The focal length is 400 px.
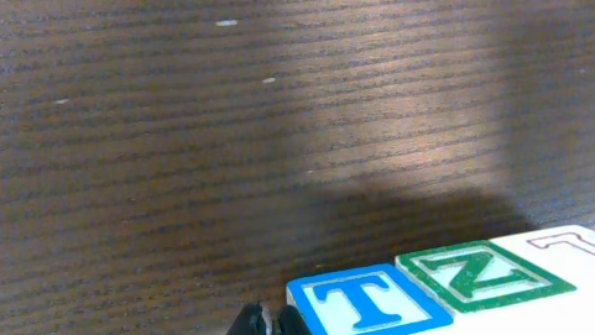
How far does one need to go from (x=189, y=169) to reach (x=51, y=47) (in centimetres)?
4.2

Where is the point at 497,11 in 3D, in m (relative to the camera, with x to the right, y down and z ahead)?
(0.061, -0.048, 0.129)

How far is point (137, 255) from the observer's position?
0.096 m

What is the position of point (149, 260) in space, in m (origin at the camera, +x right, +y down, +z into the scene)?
(-0.037, 0.023, 0.097)

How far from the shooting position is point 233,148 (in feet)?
0.340

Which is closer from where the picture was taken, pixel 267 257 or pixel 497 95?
pixel 267 257

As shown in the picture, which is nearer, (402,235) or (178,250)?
(178,250)

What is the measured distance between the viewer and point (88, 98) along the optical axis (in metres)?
0.093

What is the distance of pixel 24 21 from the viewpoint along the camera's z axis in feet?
0.290

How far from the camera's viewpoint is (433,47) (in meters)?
0.122

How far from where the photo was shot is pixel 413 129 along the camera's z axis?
0.120 metres

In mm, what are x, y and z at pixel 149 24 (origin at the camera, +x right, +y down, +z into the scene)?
(-36, -35, 97)

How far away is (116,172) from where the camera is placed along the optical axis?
0.311 ft

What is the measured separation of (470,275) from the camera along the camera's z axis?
0.099 meters

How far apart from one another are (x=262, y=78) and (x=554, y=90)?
0.097 m

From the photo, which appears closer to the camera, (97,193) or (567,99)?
(97,193)

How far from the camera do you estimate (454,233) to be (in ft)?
0.411

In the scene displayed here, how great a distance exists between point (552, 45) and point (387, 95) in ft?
0.204

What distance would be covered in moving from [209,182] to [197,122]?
0.050 feet

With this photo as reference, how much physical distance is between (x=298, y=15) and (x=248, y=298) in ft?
0.252

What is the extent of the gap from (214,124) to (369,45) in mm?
49
